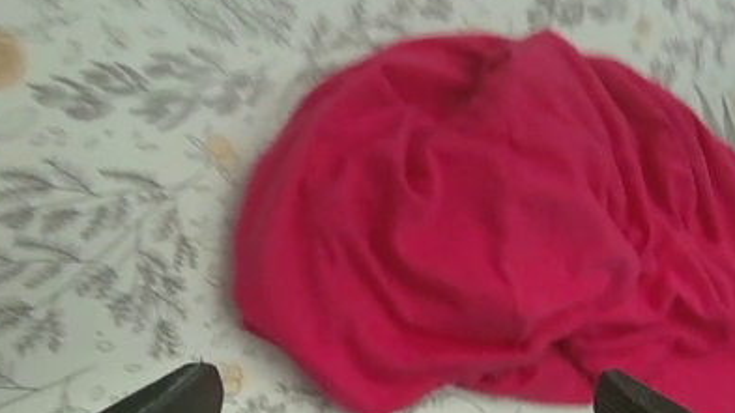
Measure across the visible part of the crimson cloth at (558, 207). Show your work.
True size: about 19.5 cm
Edges: (542, 401), (572, 47)
Size in pixels = sqrt((572 - 542)^2 + (401 - 47)^2) = 355 px
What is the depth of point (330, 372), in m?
0.337
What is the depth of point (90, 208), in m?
0.324
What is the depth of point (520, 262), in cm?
34.9
